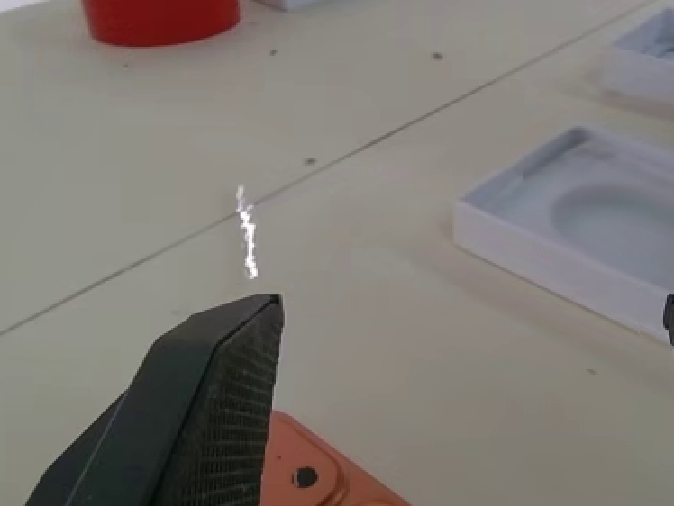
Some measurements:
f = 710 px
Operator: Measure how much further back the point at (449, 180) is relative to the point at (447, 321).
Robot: Approximately 7.9 centimeters
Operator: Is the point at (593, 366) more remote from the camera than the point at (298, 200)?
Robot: No
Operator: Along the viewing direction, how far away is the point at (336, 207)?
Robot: Approximately 31.5 centimeters
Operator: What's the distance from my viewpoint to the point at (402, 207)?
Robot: Approximately 31.1 centimeters
